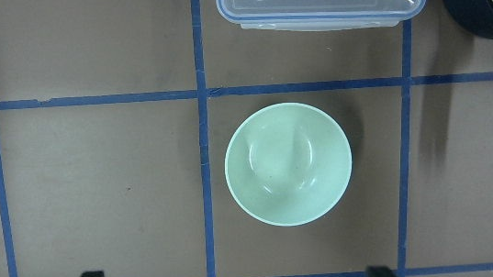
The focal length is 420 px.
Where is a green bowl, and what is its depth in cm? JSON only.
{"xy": [287, 154], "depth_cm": 50.3}
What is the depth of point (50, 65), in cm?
48.9
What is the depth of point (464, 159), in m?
0.51
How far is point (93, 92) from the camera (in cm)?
49.5
